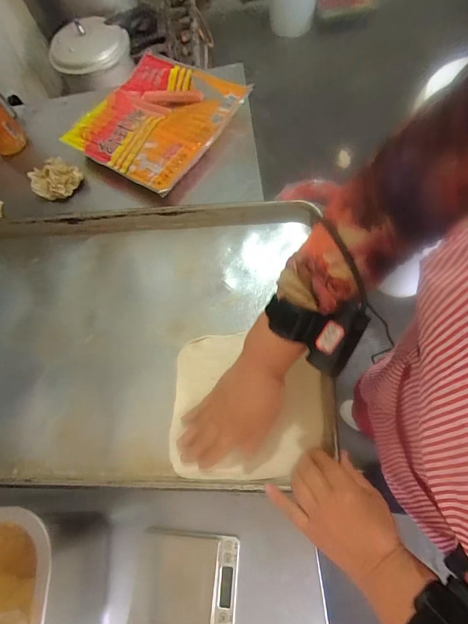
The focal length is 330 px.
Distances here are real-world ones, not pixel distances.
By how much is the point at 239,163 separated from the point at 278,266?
0.973ft

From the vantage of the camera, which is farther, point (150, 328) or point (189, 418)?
point (150, 328)

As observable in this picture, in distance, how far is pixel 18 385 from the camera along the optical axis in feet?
1.59

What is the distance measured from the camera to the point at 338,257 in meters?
0.30

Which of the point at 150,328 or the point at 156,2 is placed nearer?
the point at 150,328

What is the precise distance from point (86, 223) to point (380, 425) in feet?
1.77

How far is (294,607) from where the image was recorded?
361mm

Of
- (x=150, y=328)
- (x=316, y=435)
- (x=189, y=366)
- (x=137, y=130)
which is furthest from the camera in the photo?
(x=137, y=130)

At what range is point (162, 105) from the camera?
73.9 centimetres

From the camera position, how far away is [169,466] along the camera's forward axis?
0.40 metres

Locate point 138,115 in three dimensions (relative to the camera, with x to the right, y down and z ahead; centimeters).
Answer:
(-18.5, -38.2, 71.0)

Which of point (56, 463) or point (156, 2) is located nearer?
point (56, 463)

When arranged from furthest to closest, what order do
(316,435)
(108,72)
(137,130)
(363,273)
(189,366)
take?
(108,72) → (137,130) → (189,366) → (316,435) → (363,273)

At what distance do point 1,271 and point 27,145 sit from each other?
361 millimetres

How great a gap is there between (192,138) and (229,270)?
30.7 cm

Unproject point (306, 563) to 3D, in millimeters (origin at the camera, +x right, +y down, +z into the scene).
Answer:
(90, 312, 376)

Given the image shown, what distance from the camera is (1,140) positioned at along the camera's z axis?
739 mm

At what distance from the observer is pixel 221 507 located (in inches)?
16.84

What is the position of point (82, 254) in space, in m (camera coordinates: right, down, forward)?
(-0.240, -0.088, 0.563)

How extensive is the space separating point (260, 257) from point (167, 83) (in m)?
0.48

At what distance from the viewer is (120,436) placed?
435mm

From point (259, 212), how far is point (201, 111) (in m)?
0.31

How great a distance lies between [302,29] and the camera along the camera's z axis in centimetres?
225.6
